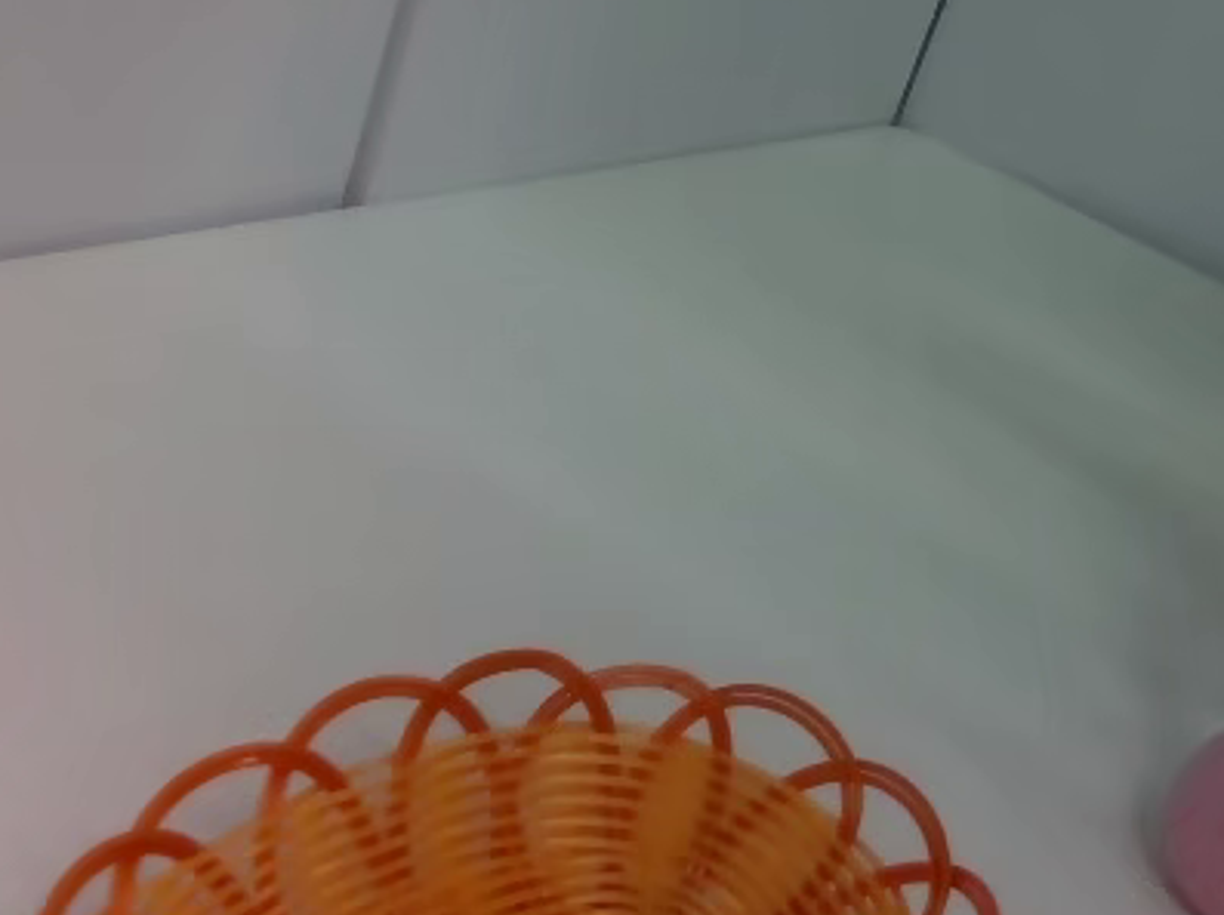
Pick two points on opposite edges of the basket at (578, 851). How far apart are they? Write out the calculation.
Physical size ≈ 14.2 cm
Edge pixels: (134, 827), (941, 827)
Apparent size = 941 - 134 = 807 px
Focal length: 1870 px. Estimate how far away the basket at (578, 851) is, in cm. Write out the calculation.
Distance from the camera = focal length * physical size / apparent size = 1870 * 14.2 / 807 = 32.9 cm
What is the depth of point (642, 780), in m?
0.361
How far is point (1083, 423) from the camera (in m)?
0.672
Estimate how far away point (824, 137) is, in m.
0.892
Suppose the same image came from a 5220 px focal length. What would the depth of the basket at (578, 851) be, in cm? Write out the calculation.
Distance from the camera = focal length * physical size / apparent size = 5220 * 14.2 / 807 = 91.9 cm
